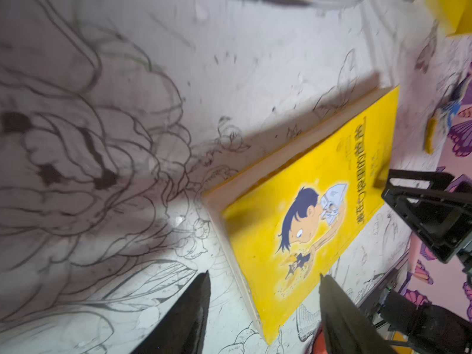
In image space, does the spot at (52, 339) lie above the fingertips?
no
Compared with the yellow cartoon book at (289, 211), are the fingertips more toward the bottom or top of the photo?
bottom
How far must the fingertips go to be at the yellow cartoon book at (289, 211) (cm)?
5.0
